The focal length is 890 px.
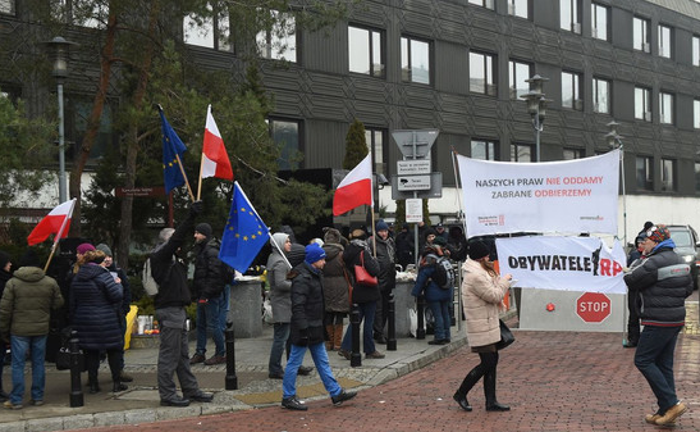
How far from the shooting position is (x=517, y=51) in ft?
128

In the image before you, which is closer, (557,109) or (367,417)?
(367,417)

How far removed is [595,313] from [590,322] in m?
0.19

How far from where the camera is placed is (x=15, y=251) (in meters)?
17.2

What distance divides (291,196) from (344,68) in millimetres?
12554

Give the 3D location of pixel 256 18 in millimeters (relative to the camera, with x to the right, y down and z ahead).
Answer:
(-1651, -3483, 15729)

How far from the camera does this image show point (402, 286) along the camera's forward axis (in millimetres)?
14937

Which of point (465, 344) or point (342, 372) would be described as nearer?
point (342, 372)

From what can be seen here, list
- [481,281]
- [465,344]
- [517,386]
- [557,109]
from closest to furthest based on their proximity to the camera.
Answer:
[481,281] < [517,386] < [465,344] < [557,109]

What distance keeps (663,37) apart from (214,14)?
130ft

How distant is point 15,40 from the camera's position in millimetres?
16352

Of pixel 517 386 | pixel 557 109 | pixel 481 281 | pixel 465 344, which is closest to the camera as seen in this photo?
pixel 481 281

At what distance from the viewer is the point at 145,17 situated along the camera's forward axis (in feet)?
53.1

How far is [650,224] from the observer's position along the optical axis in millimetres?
13859

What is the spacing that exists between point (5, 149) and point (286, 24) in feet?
21.0

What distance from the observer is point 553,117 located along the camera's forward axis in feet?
135

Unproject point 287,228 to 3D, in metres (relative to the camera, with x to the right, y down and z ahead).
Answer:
(-0.99, 0.20, 14.08)

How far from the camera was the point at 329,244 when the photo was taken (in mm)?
12599

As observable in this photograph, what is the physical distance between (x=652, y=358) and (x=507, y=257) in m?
4.01

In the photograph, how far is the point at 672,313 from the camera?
332 inches

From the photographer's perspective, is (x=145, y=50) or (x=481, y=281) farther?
(x=145, y=50)

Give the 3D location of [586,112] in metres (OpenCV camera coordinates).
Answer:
(11.45, -5.01, 43.01)

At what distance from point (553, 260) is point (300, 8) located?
7799mm
